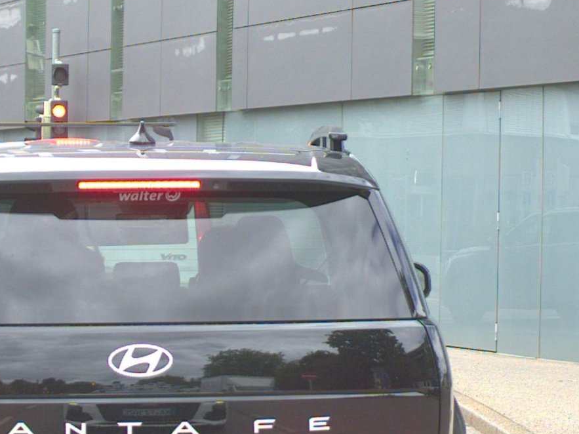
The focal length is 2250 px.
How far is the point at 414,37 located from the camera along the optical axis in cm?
2542

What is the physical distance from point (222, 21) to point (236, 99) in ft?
3.96

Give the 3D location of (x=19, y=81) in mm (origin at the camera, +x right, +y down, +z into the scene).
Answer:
(-4652, -2318, 38745)

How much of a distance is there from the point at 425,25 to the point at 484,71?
153cm

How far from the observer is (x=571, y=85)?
2241cm

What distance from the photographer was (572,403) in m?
16.4

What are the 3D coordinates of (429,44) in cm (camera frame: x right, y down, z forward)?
(157, -192, 2517)

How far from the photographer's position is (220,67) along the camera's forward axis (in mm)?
30414

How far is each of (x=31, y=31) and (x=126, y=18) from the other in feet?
15.5

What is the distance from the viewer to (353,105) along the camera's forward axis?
89.3 feet

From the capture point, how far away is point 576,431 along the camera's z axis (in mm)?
14241

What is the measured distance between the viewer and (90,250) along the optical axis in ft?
26.1

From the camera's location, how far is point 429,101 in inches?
1001

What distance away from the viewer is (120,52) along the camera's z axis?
34.3 meters

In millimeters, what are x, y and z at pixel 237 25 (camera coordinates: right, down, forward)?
(-698, -2556, 30130)
